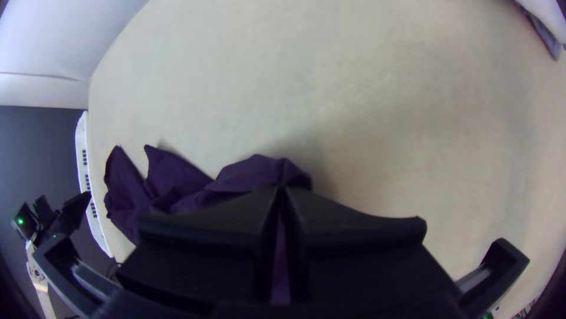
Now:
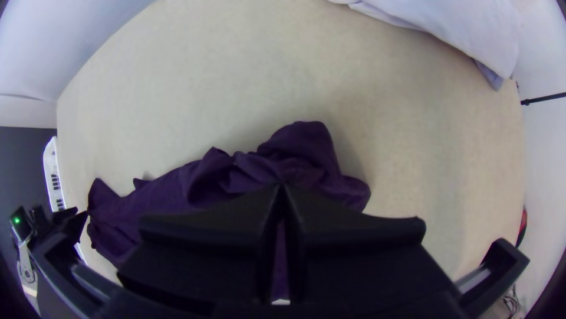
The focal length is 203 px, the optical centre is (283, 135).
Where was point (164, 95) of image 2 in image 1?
[189, 49]
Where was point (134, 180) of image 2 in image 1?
[146, 147]
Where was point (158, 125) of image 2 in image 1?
[180, 81]
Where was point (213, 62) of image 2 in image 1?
[243, 9]
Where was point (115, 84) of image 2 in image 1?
[142, 48]
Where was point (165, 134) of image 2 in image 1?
[186, 90]
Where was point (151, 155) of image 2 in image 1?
[170, 115]
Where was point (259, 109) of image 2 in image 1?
[295, 52]
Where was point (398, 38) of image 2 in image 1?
out of view
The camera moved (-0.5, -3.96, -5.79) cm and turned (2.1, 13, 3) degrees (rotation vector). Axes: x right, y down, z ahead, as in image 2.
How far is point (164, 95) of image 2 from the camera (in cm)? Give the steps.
Match in image 1: (189, 49)
Lens distortion: too large to triangulate
Estimated depth ≈ 25.8 cm
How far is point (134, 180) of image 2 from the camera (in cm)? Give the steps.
Match in image 1: (146, 147)
Lens distortion: too large to triangulate
Estimated depth ≈ 25.8 cm
